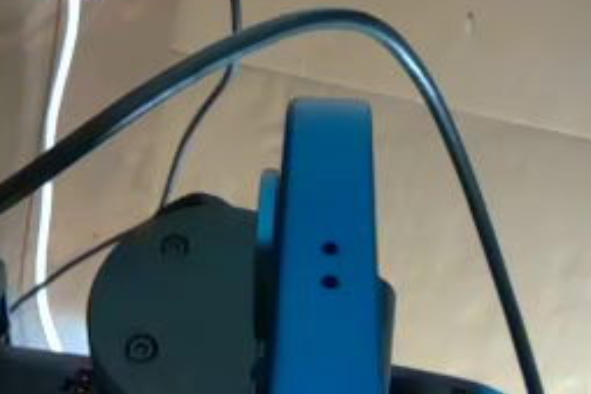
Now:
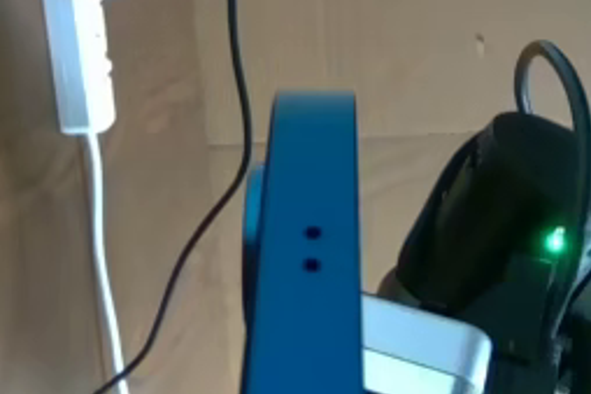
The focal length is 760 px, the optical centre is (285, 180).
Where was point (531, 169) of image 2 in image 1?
moved
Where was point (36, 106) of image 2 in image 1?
out of view
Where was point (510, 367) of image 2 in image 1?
moved
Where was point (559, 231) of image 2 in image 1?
moved
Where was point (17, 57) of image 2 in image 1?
out of view
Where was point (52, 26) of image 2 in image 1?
out of view
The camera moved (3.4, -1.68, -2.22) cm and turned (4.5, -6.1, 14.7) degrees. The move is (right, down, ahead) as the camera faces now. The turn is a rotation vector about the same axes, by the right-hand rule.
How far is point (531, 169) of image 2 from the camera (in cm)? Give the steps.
In image 1: it moved, so can't triangulate
Depth ≈ 25.7 cm
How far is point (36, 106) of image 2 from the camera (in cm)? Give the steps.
In image 1: out of view, so can't triangulate
Depth ≈ 51.7 cm
